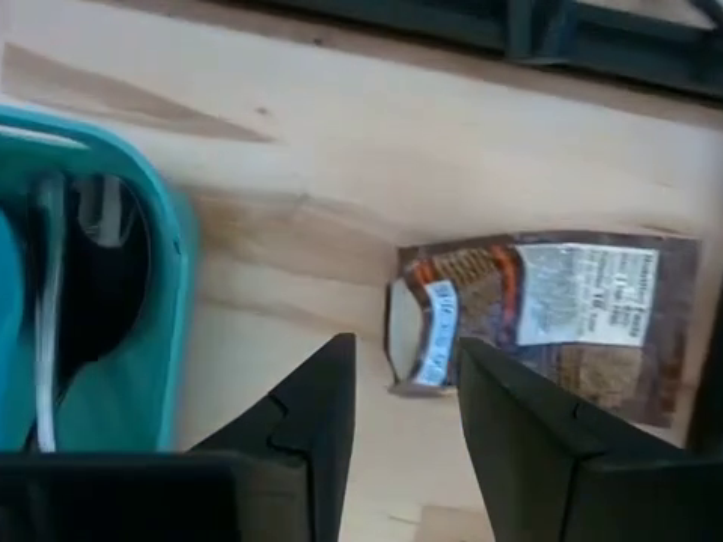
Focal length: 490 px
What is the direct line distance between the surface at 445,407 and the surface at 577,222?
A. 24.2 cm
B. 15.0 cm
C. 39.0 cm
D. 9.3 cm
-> D.
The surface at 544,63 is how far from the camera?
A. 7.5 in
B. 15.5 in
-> A.
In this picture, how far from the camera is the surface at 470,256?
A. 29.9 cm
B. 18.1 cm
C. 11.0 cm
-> B.
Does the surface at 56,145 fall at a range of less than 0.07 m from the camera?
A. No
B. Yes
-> A.
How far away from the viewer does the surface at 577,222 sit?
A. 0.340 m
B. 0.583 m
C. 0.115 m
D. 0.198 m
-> D.
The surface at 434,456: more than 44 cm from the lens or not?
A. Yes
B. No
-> B.
